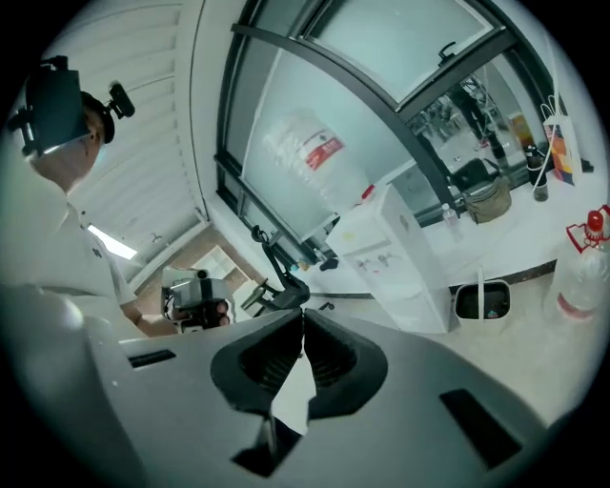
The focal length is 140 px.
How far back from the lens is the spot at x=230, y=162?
~1.815 metres

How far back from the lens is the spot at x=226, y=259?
~3.013 metres

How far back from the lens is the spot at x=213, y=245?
~3.002 metres

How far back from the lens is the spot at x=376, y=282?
~0.634 metres

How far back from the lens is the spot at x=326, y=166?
~0.474 metres

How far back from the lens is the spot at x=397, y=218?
~0.466 metres

